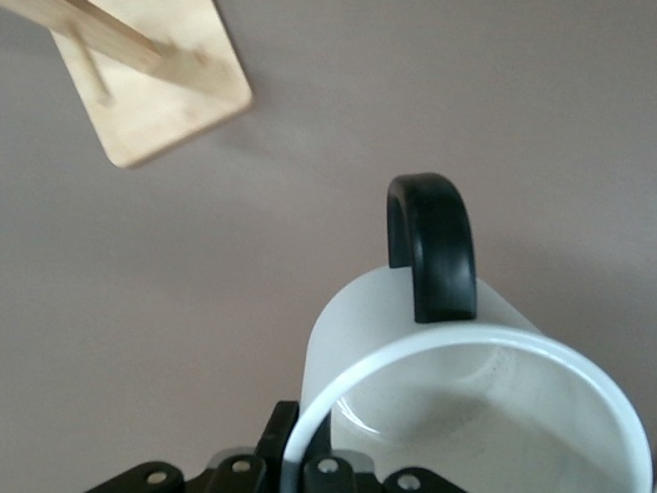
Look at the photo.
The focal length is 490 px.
Distance to the point at <356, 0> exceeds distance to the black handle at <432, 246> by how much in inches? Reply in plain English. -> Estimated 13 inches.
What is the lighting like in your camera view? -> Soft and slightly dim
Please tell me whether the point at <200, 261> or the point at <405, 330> is farther from the camera. Reply in plain English. -> It's the point at <200, 261>.
What distance separates the point at <341, 145> from the camera in inches? Reply in plain English. -> Roughly 18 inches.
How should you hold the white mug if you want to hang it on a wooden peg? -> Grip it firmly by the rim or wall and keep the handle clear so it can slip over the peg.
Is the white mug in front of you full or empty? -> The mug looks empty.
Estimate, in the real 3D scene, the distance from the black handle at <432, 246> to the point at <516, 481>. (in inches) Reply in plain English. -> It's about 4 inches.
